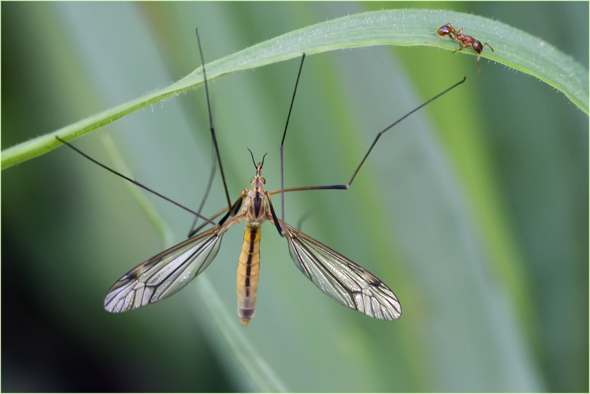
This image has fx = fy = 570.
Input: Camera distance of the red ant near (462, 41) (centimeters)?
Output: 6.1 centimeters
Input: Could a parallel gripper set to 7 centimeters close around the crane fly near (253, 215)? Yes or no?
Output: Yes
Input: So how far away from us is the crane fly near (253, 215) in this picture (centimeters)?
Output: 7.6 centimeters
